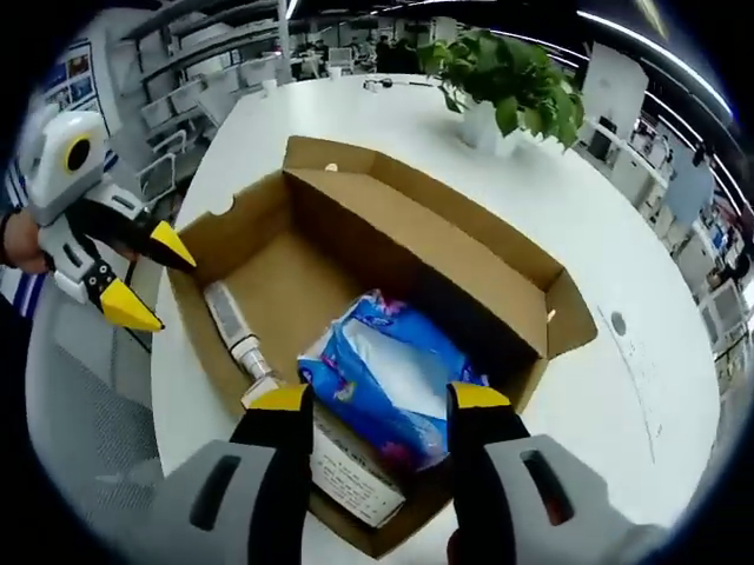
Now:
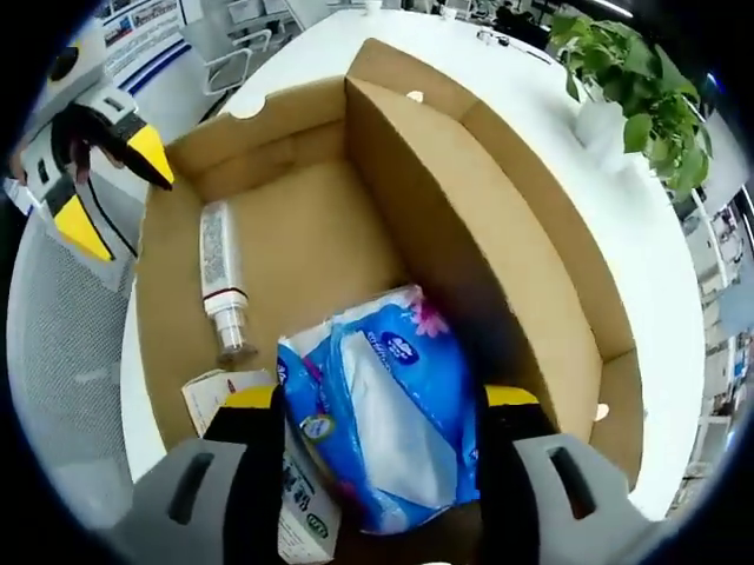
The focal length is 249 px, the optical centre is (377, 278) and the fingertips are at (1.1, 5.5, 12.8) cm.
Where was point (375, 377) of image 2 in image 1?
[372, 340]
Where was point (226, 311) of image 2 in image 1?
[250, 352]
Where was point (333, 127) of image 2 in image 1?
[284, 206]
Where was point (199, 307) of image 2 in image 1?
[228, 358]
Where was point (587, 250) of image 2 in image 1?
[491, 223]
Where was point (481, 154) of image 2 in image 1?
[388, 190]
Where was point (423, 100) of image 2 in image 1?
[338, 168]
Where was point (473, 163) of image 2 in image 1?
[384, 198]
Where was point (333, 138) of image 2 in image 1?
[285, 213]
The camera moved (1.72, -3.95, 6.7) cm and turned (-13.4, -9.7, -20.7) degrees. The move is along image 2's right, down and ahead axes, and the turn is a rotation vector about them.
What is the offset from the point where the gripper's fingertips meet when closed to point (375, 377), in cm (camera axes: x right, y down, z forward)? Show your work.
Same point in image 1: (372, 340)
Lens distortion: small
Corrected for the turn = (372, 340) rotated by (13.4, 9.7, 20.7) degrees = (402, 284)
Parallax in y = 284 - 377 = -93 px
Pixels from centre = 284 - 278 = 6 px
Depth = (focal length * move down - pixels from centre * move ahead) / parallax = (249 * (-3.95) - 6 * 6.7) / (-93) = (-983.55 - 40.2) / (-93) = -1023.75 / (-93) = 11.0 cm
Right of the camera ~ -0.1 cm
Down from the camera ~ 4.6 cm
From the fingertips = (right, down, depth) - fingertips = (-0.1, 4.6, 11.0) - (1.1, 5.5, 12.8) = (-1.2, -0.9, -1.8) cm
If I closed now, would that point be between the fingertips? yes
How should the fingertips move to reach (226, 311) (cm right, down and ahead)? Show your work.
Same point in image 1: (250, 352)
Lens distortion: significant, but it mostly cancels in the depth
Corrected for the turn = (250, 352) rotated by (13.4, 9.7, 20.7) degrees = (295, 252)
Parallax in x = 295 - 226 = 69 px
Pixels from centre = 295 - 377 = -82 px
Depth = (focal length * move right - pixels from centre * move ahead) / parallax = (249 * 1.72 - (-82) * 6.7) / 69 = (428.28 - (-549.4)) / 69 = 977.68 / 69 = 14.2 cm
Right of the camera ~ -10.0 cm
Down from the camera ~ 2.2 cm
From the fingertips = (right, down, depth) - fingertips = (-10.0, 2.2, 14.2) - (1.1, 5.5, 12.8) = (-11.1, -3.3, 1.4) cm
If I closed now, would that point be between the fingertips? no
